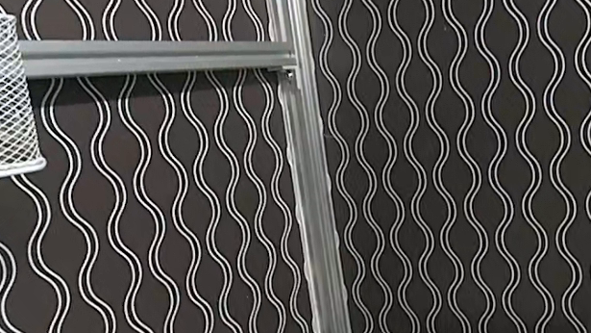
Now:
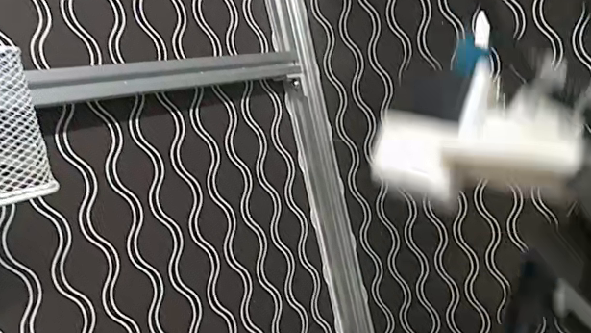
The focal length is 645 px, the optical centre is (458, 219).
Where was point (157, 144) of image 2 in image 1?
[145, 126]
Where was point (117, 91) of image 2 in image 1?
[109, 69]
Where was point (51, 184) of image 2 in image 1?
[38, 160]
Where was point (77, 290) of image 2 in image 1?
[53, 271]
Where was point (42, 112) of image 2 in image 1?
[32, 84]
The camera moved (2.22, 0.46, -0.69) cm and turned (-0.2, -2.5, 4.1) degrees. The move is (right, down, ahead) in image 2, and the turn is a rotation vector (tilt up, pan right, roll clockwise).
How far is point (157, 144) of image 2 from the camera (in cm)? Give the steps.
Match in image 1: (145, 126)
Lens distortion: small, but non-square pixels can throw off triangulation
Depth ≈ 74.5 cm
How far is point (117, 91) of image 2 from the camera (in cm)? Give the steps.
Match in image 1: (109, 69)
Lens distortion: small, but non-square pixels can throw off triangulation
Depth ≈ 67.5 cm
